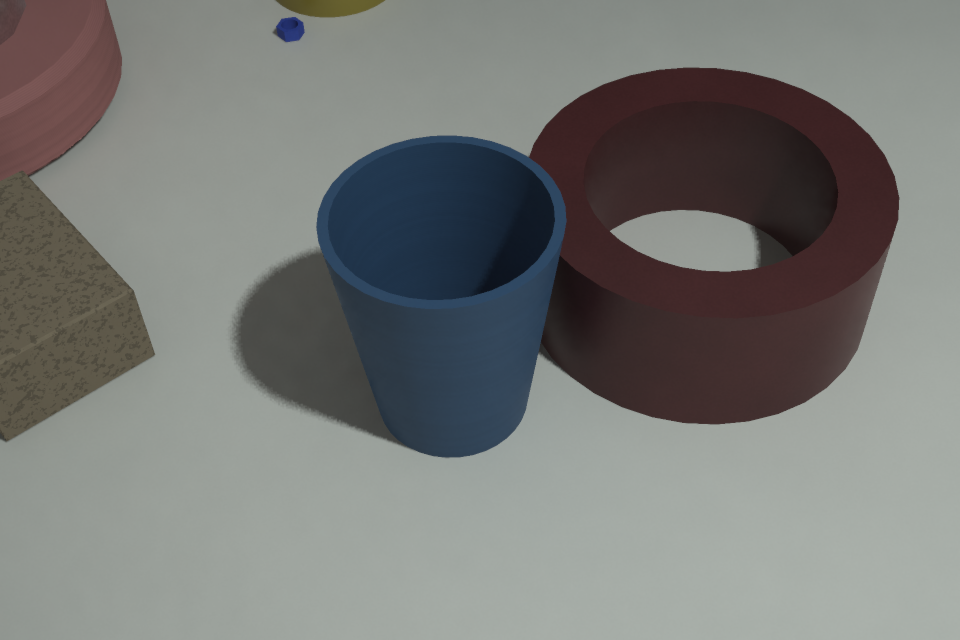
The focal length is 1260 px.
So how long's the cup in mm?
91 mm.
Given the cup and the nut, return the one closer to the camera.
The cup.
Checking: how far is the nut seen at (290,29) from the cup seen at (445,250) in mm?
178 mm.
